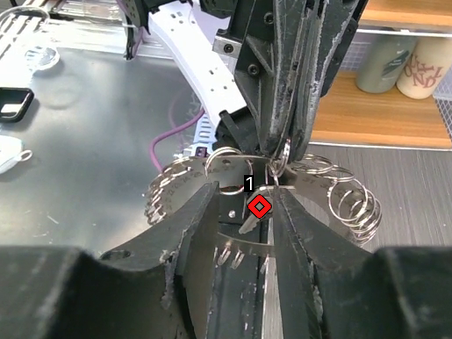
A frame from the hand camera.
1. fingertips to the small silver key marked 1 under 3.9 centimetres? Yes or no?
yes
